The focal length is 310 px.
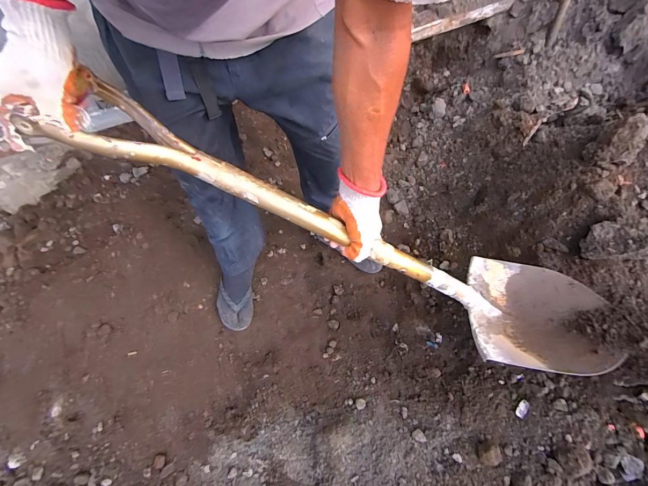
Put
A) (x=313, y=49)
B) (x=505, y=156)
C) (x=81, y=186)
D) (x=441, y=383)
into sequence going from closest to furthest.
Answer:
(x=313, y=49) → (x=441, y=383) → (x=505, y=156) → (x=81, y=186)

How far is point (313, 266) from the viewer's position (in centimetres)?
98.6

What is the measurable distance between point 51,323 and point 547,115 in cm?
159.9

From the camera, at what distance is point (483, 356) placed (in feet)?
1.849

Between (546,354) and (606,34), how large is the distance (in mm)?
1047

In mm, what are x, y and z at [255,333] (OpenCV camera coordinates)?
(-192, 253, 893)

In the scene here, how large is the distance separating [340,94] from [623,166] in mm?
793

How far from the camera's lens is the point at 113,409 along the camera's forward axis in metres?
0.819

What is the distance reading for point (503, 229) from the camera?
0.832 metres

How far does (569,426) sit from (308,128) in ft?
2.739

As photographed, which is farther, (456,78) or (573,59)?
(456,78)

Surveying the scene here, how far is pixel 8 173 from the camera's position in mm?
1020

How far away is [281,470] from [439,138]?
109.8 cm

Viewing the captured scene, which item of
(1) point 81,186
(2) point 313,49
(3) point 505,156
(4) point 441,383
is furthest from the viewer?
(1) point 81,186

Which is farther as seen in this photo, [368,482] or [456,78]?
[456,78]

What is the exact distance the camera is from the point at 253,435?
30.79 inches

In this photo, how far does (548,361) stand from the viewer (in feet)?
1.863

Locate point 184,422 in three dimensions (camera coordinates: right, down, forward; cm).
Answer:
(-34.7, 44.7, 80.8)

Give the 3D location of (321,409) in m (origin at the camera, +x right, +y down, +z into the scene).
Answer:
(-0.004, 0.413, 0.796)

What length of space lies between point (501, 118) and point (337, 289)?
0.753 metres

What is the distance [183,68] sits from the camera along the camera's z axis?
0.457 metres

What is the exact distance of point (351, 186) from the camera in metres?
0.431
